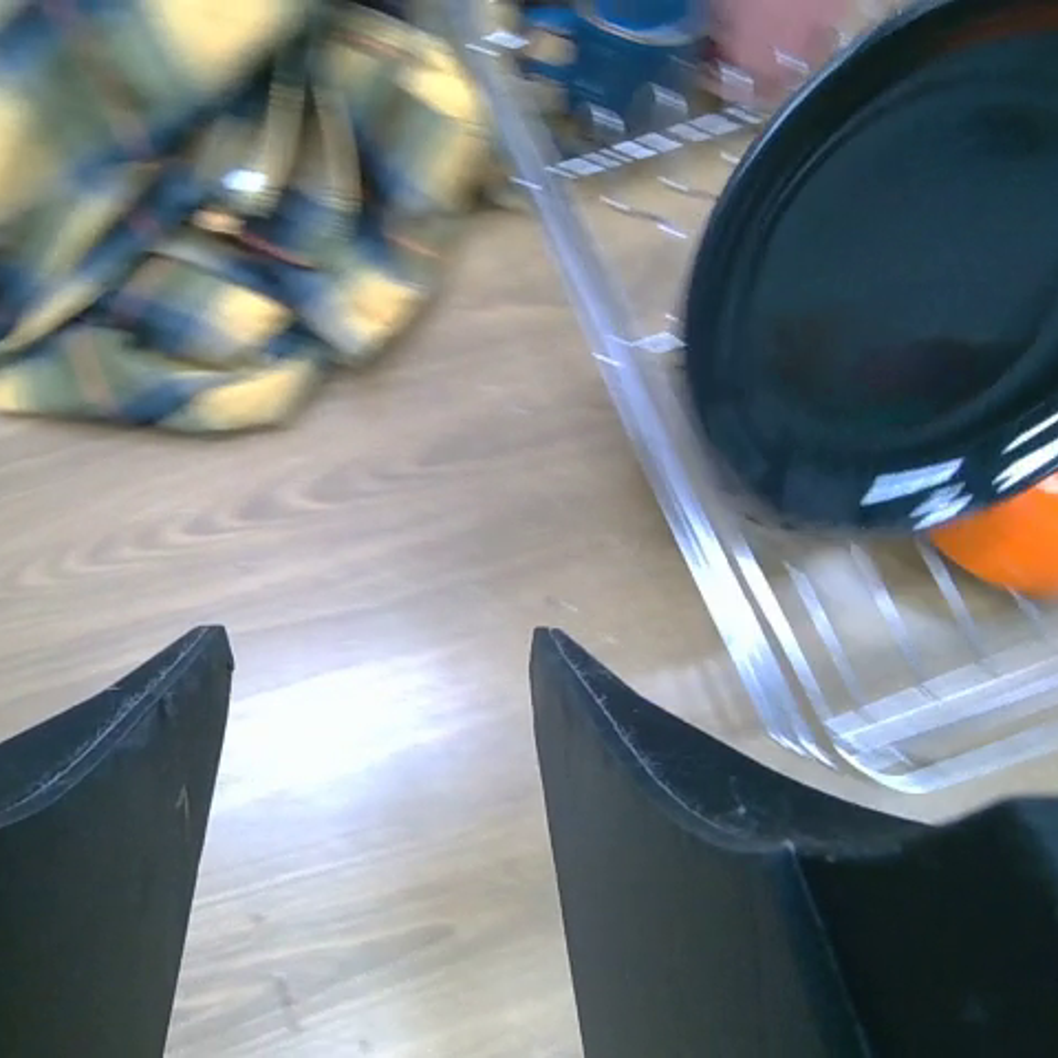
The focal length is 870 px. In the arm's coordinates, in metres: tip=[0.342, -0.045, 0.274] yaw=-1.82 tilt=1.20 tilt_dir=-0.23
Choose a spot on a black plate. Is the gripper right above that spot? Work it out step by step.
Black plate: pixel (902, 298)
Where the gripper would land: (424, 761)
Offset right in the picture ≈ 0.142 m
Offset up in the picture ≈ 0.114 m
Picture right, in the arm's axes = (cos(yaw), sin(yaw)) = (cos(-1.82), sin(-1.82)) = (-0.247, -0.969)
Picture up, in the arm's axes = (-sin(yaw), cos(yaw)) = (0.969, -0.247)
Move = offset right × picture right + offset up × picture up = 0.142 × (-0.247, -0.969) + 0.114 × (0.969, -0.247) = (0.075, -0.166) m
New position = tip + move = (0.342, -0.045) + (0.075, -0.166) = (0.417, -0.211) m
Distance to move = √(0.075² + (-0.166)²) = 0.182 m
Lined up (within 0.02 m)? 0.182 ≥ 0.02, so no
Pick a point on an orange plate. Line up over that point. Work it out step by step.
Orange plate: pixel (1043, 541)
Where the gripper would land: (424, 761)
Offset right in the picture ≈ 0.257 m
Offset up in the picture ≈ 0.082 m
Picture right, in the arm's axes = (cos(yaw), sin(yaw)) = (cos(-1.82), sin(-1.82)) = (-0.247, -0.969)
Picture up, in the arm's axes = (-sin(yaw), cos(yaw)) = (0.969, -0.247)
Move = offset right × picture right + offset up × picture up = 0.257 × (-0.247, -0.969) + 0.082 × (0.969, -0.247) = (0.016, -0.269) m
New position = tip + move = (0.342, -0.045) + (0.016, -0.269) = (0.358, -0.314) m
Distance to move = √(0.016² + (-0.269)²) = 0.269 m
Lined up before moving (within 0.02 m)? 0.269 ≥ 0.02, so no
